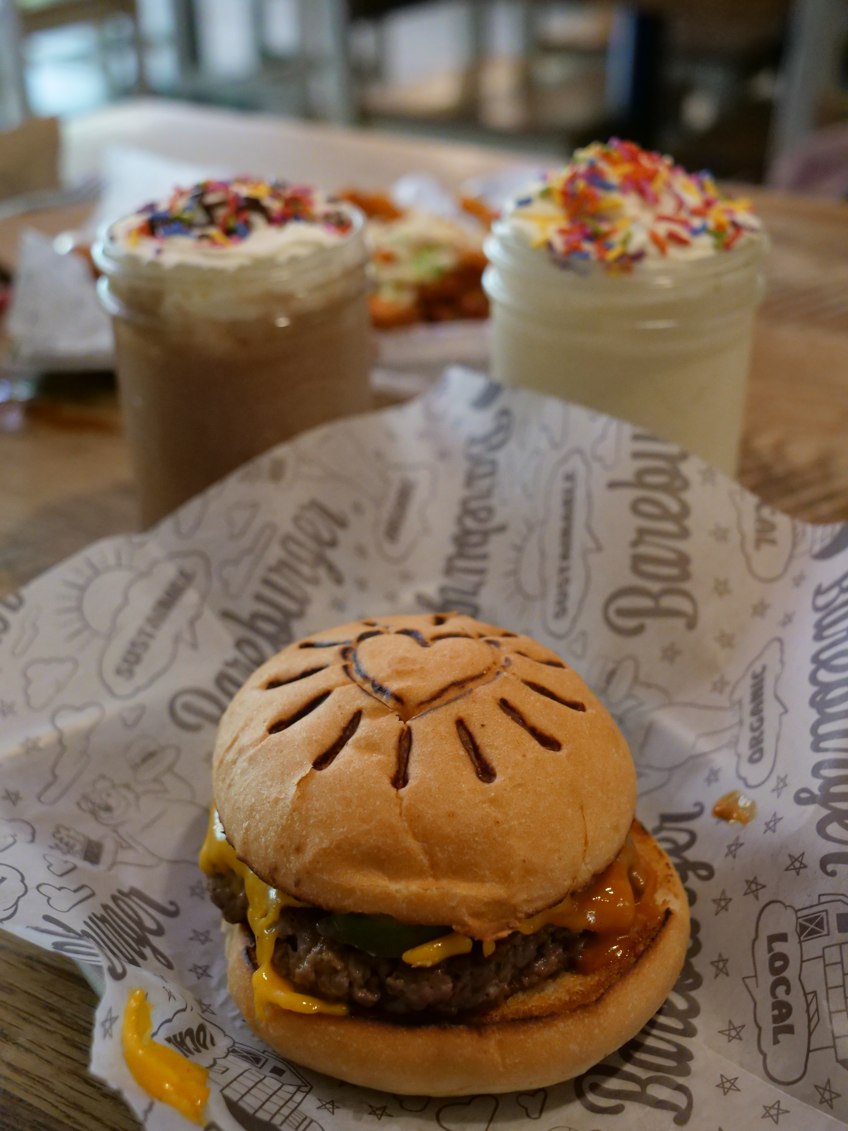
Is the glass mason jar located at column 232, row 357 farther from the camera than the top bun located at column 423, row 774, or is it the other way around? Answer in JSON. Answer: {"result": "glass mason jar"}
Quick check: width of the top bun located at column 423, row 774? Answer in inches. Answer in JSON. Answer: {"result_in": 4.0}
gripper aperture needed for the glass mason jar located at column 232, row 357? Answer in inches. Answer in JSON. Answer: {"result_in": 3.5}
Is the burger located at column 434, row 862 small enough across to fit a 3 in opening? Answer in JSON. Answer: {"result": false}
